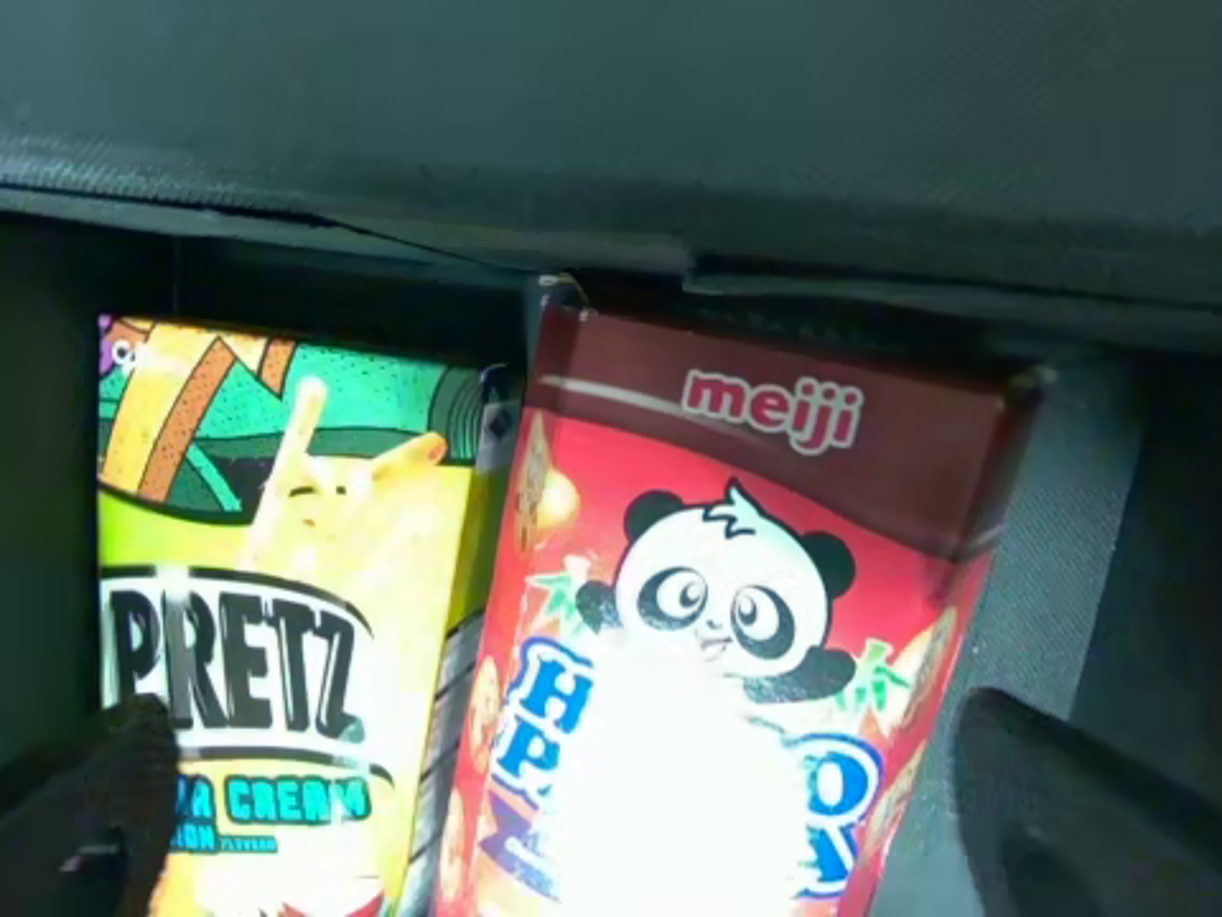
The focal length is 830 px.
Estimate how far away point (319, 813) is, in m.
0.148
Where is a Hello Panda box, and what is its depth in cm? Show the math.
Position in the image: (759, 485)
Opposite edges: (492, 597), (945, 682)
Apparent span = √((945 − 492)² + (682 − 597)²) = 461 px
Actual span ≈ 6.7 cm
Distance from the camera = focal length × actual span / apparent span = 830 × 6.7 / 461 = 12.1 cm
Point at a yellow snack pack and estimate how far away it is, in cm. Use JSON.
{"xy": [291, 487], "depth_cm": 14.5}
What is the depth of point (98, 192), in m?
0.095
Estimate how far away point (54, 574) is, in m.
0.161
